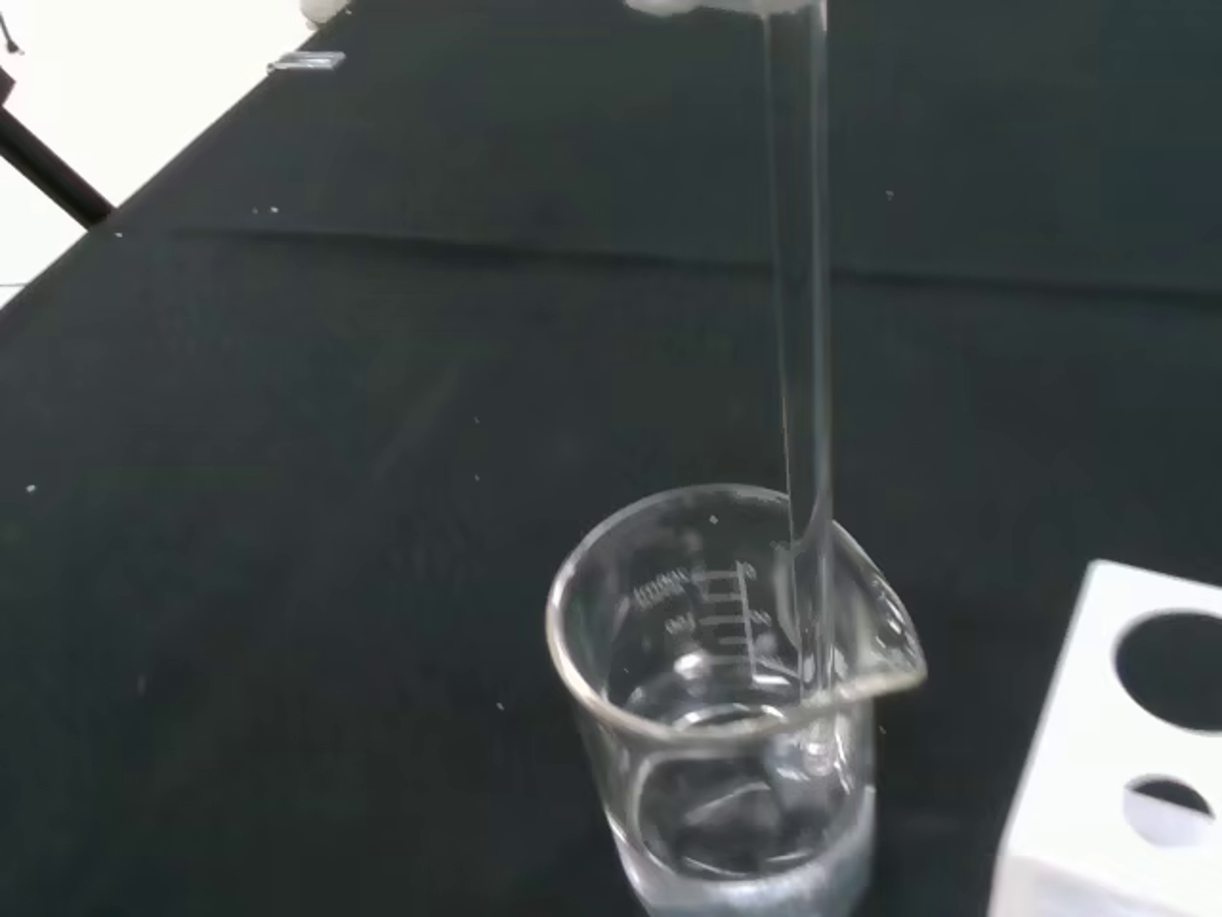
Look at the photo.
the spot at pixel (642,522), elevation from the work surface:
4 in
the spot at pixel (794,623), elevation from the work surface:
2 in
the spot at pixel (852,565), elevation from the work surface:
4 in
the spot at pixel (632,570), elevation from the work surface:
3 in
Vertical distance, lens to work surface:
11 in
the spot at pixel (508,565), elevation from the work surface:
0 in
